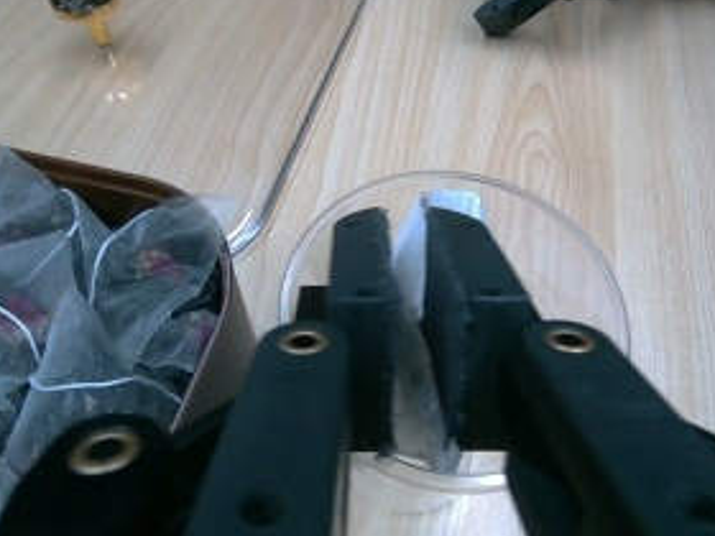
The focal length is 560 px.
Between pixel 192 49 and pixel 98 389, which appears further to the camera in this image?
pixel 192 49

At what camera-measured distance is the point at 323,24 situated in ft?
1.058

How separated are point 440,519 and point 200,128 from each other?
0.207 meters

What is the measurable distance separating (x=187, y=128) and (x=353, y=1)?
137 millimetres

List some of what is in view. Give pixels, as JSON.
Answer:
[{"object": "translucent tea bag", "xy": [409, 386]}, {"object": "round clear glass", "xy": [578, 271]}]

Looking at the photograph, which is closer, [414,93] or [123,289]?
[123,289]

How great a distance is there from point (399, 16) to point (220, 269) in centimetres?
23.5

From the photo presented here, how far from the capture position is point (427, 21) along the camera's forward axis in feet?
1.067

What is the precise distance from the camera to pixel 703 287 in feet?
0.746

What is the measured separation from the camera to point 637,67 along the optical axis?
0.305m

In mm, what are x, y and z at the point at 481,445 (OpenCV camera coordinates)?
(20, 28, 88)

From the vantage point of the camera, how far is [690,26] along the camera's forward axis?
0.326 metres

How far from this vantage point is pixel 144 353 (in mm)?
142

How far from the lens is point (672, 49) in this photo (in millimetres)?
313

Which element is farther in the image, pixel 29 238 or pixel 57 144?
pixel 57 144

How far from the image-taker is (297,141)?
269 mm

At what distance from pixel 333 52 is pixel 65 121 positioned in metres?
0.143

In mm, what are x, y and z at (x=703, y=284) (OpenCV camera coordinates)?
(145, 7, 228)
